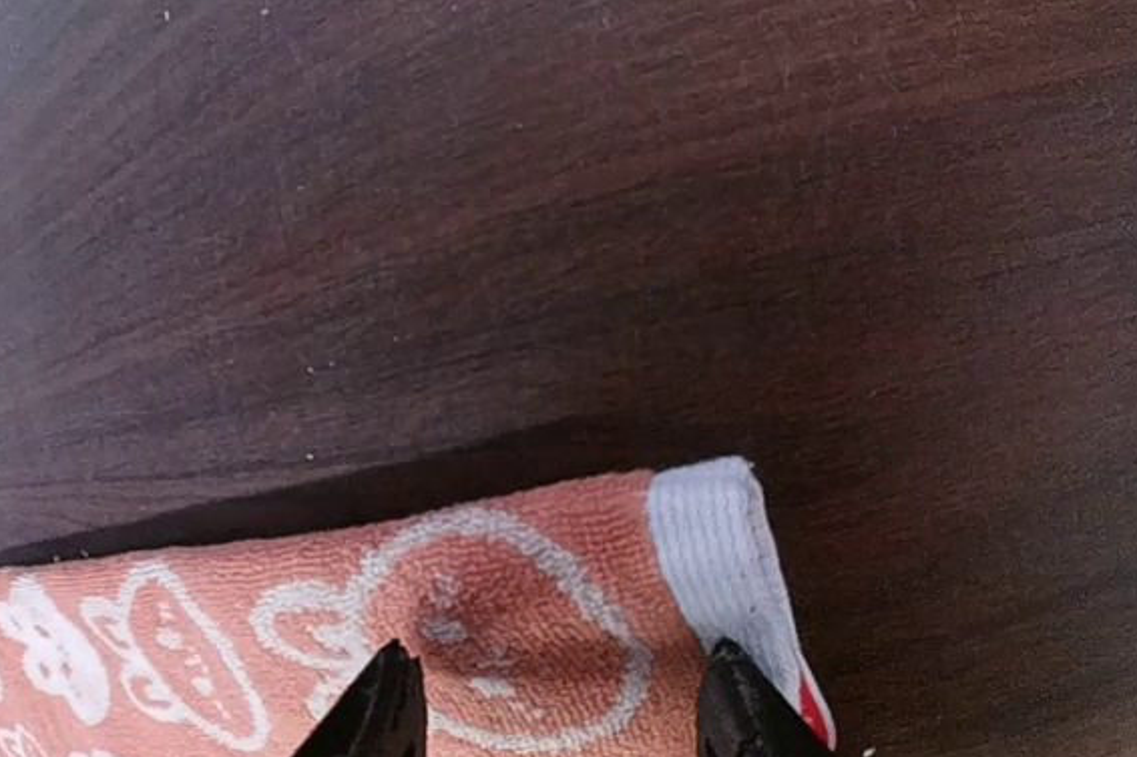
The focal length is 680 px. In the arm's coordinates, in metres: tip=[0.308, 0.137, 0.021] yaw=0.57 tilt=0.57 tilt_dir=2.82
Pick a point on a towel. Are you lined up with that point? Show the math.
Towel: at (559, 609)
Where the gripper would land: (559, 677)
Error right in the image: about 0.000 m
Error up in the image: about 0.013 m
Image right, in the arm's axes = (cos(yaw), sin(yaw)) = (cos(0.57), sin(0.57)) = (0.842, 0.540)
Image up, in the arm's axes = (-sin(yaw), cos(yaw)) = (-0.540, 0.842)
Move = error right * image right + error up * image up = 0.000 * (0.842, 0.540) + 0.013 * (-0.540, 0.842) = (-0.007, 0.011) m
Target = tip + move = (0.308, 0.137) + (-0.007, 0.011) = (0.301, 0.148) m
Length of the move = sqrt((-0.007)^2 + 0.011^2) = 0.013 m
Lined up (within 0.02 m)? 0.013 < 0.02, so yes
